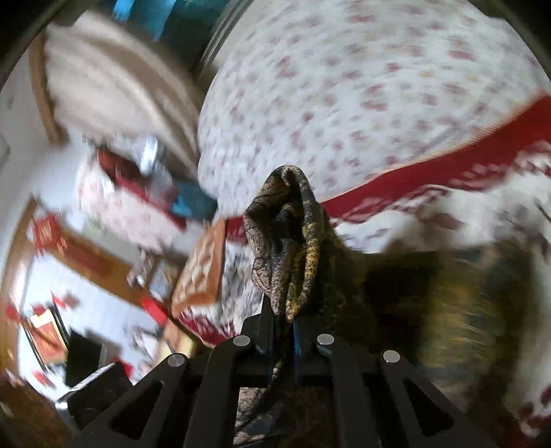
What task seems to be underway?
Picking up or folding cloth on a bed

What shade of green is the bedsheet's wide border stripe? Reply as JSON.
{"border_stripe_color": "dark red", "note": "The stripe is not green."}

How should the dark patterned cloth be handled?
Pinch a fold of it firmly and lift slowly so it doesn't slip or snag.

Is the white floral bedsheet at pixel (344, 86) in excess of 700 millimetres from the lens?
Nope

